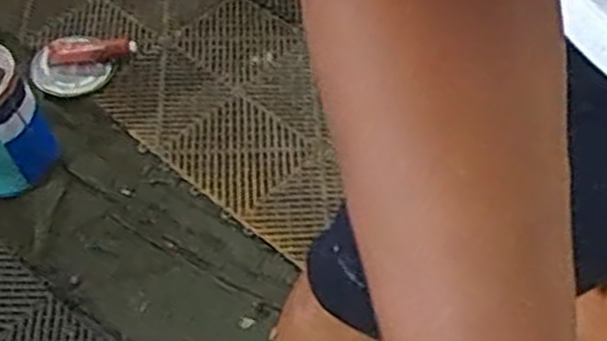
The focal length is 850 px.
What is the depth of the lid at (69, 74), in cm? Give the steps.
Edges: (29, 67), (115, 67)
Real size ≈ 16.2 cm
Apparent size = 115 − 29 = 86 px
Distance from the camera = focal length × real size / apparent size = 850 × 16.2 / 86 = 160.1 cm
